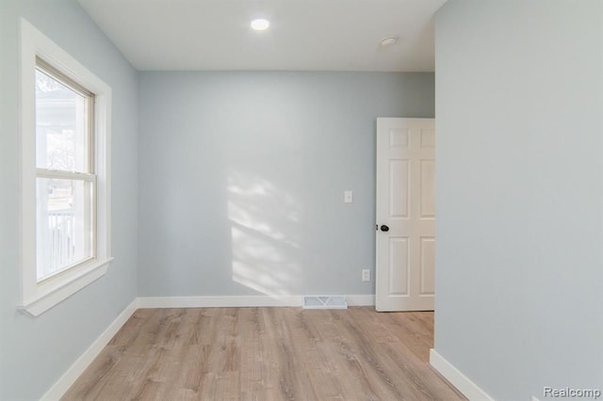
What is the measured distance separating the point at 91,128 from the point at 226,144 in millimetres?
1272

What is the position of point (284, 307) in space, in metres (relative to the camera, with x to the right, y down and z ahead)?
(-0.19, 1.14, 3.69)

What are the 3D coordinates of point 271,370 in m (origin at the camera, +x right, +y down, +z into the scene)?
(-0.21, 1.18, 2.39)

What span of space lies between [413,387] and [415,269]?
159 centimetres

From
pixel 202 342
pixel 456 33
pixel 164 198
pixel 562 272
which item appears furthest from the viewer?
pixel 164 198

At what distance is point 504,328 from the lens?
1802mm

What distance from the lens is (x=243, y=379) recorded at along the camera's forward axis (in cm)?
227

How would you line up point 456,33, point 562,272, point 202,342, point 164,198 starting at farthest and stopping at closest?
point 164,198, point 202,342, point 456,33, point 562,272

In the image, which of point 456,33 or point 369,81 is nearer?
point 456,33

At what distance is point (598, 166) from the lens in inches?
51.2

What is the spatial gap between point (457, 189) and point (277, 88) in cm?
223

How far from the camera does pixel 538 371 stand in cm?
160

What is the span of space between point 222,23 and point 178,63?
1.03 metres

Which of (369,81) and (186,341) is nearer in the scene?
(186,341)

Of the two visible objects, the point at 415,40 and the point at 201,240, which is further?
the point at 201,240

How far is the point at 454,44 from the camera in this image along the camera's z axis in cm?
222

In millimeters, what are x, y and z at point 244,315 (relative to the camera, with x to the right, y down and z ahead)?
(-568, 1151, 3439)

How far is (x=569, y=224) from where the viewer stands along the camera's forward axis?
56.1 inches

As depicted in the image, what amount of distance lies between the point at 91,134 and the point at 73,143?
0.27 meters

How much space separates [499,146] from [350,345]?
1.88 metres

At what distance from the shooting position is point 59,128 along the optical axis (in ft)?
7.43

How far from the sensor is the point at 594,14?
1320mm

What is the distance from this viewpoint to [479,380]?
200 cm
